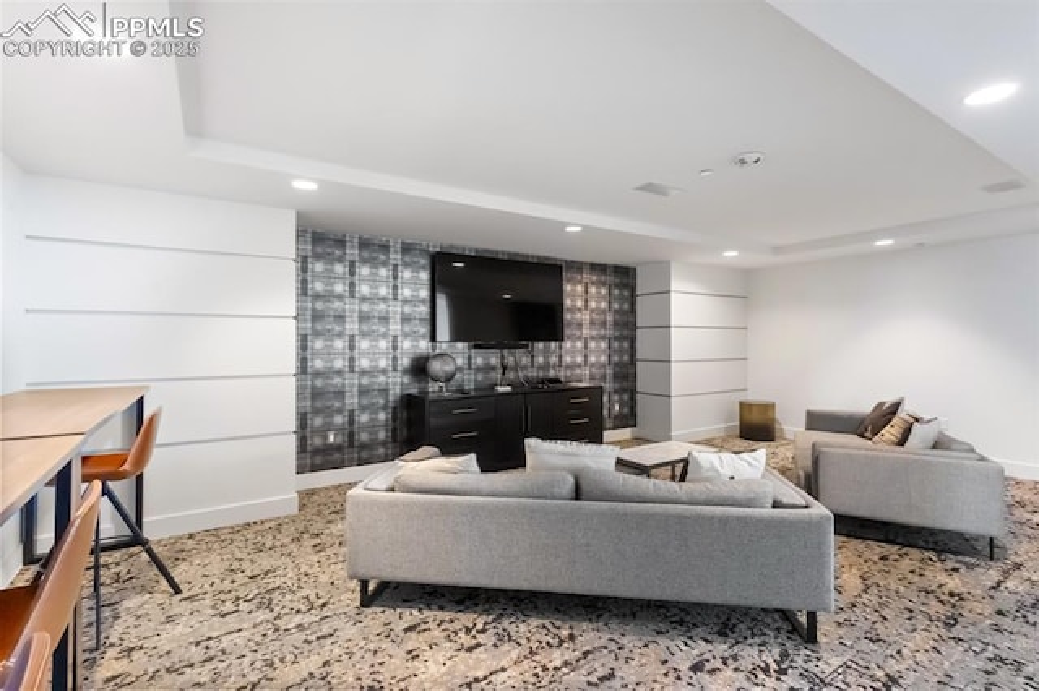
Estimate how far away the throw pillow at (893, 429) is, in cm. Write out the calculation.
Edge pixels: (915, 414), (885, 445)
Actual size ≈ 32.2 cm
Size in the image = √((915 − 885)² + (445 − 414)²) = 43 px
Focal length ≈ 480 px
Depth = focal length × actual size ÷ size in the image = 480 × 32.2 ÷ 43 = 359.4 cm
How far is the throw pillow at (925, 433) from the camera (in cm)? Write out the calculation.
Edge pixels: (903, 446), (941, 422)
Actual size ≈ 31.1 cm
Size in the image = √((941 − 903)² + (446 − 422)²) = 45 px
Depth = focal length × actual size ÷ size in the image = 480 × 31.1 ÷ 45 = 331.7 cm
